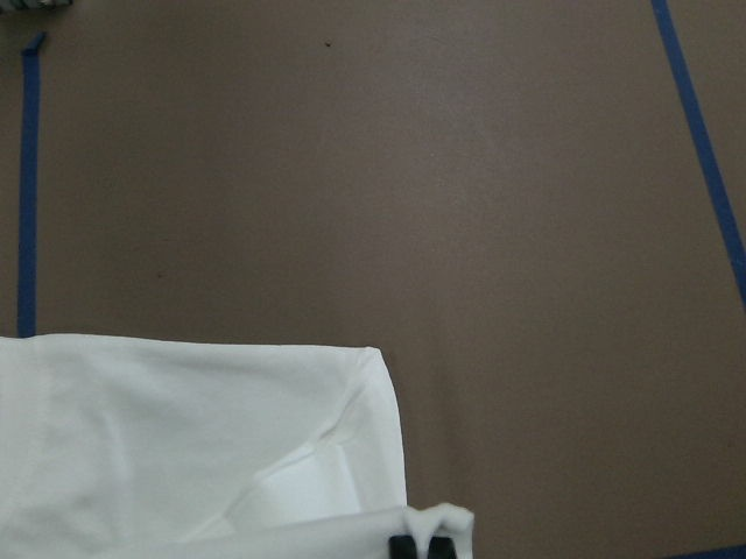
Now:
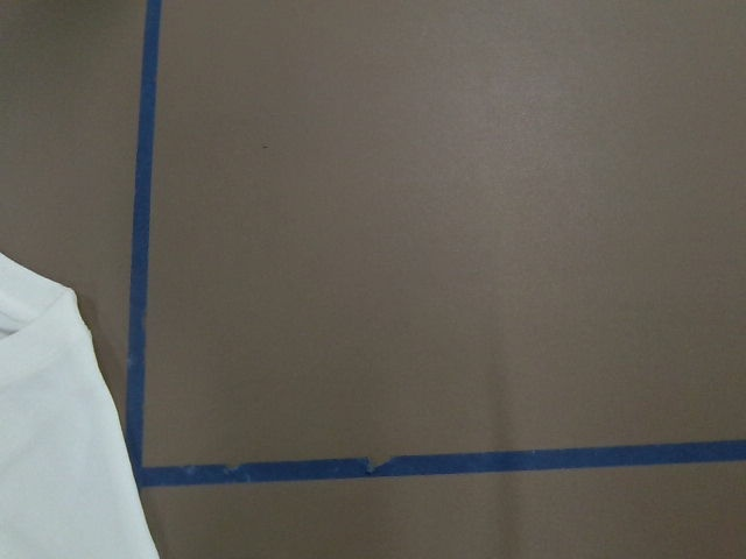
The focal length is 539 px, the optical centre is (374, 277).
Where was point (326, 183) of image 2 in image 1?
[229, 311]
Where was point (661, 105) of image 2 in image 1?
[567, 205]
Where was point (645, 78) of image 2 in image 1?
[549, 177]
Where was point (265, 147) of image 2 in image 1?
[160, 275]
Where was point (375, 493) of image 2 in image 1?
out of view
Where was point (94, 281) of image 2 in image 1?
out of view
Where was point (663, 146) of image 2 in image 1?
[572, 248]
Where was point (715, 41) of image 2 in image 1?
[614, 134]
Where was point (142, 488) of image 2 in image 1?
out of view
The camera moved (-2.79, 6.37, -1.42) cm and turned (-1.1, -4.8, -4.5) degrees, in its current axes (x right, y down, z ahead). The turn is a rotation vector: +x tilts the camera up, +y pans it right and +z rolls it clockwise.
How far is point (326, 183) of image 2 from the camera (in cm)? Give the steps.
Same point in image 1: (229, 311)
Lens distortion: small
Corrected for the turn = (229, 311) rotated by (1.1, 4.8, 4.5) degrees = (275, 291)
Parallax in y = 291 − 183 = 108 px
Pixels from centre = 291 − 277 = 14 px
Depth = (focal length × move down − pixels from centre × move ahead) ÷ parallax = (539 × 6.37 − 14 × (-1.42)) ÷ 108 = (3433.43 − (-19.88)) ÷ 108 = 3453.31 ÷ 108 = 32.0 cm
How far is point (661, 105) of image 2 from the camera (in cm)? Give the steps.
Same point in image 1: (567, 205)
Lens distortion: small
Corrected for the turn = (567, 205) rotated by (1.1, 4.8, 4.5) degrees = (626, 210)
Parallax in y = 210 − 105 = 105 px
Pixels from centre = 210 − 277 = -67 px
Depth = (focal length × move down − pixels from centre × move ahead) ÷ parallax = (539 × 6.37 − (-67) × (-1.42)) ÷ 105 = (3433.43 − 95.14) ÷ 105 = 3338.29 ÷ 105 = 31.8 cm
